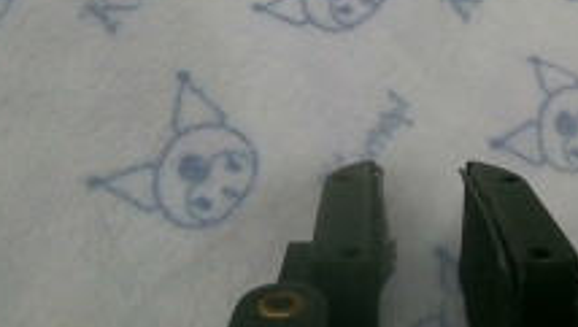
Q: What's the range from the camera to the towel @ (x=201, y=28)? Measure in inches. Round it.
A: 5
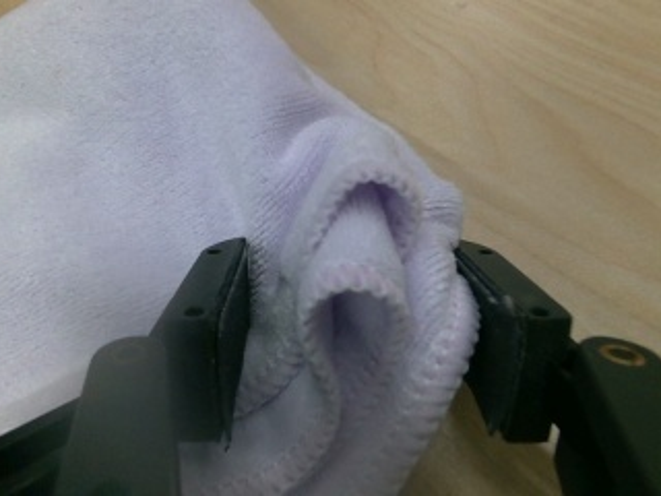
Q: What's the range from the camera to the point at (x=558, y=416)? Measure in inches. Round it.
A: 3
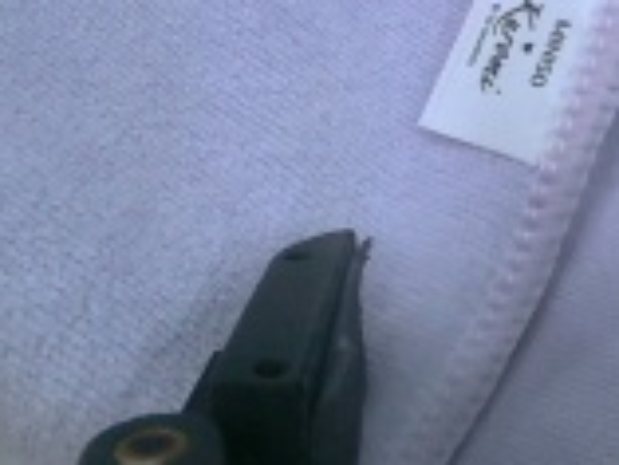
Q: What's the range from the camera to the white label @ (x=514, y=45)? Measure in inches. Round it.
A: 5
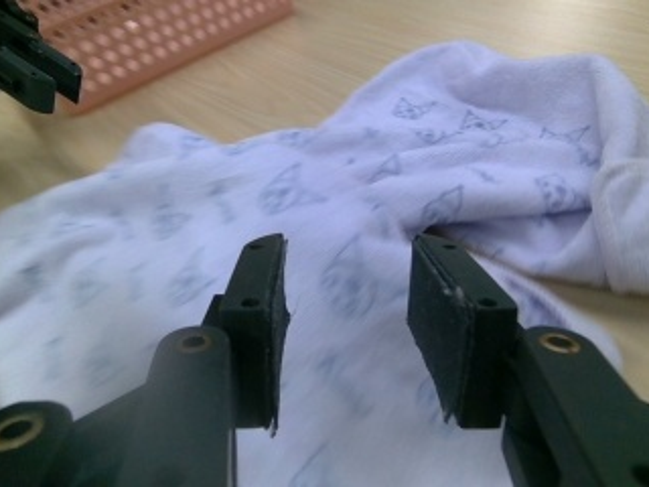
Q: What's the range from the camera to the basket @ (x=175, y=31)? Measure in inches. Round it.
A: 17
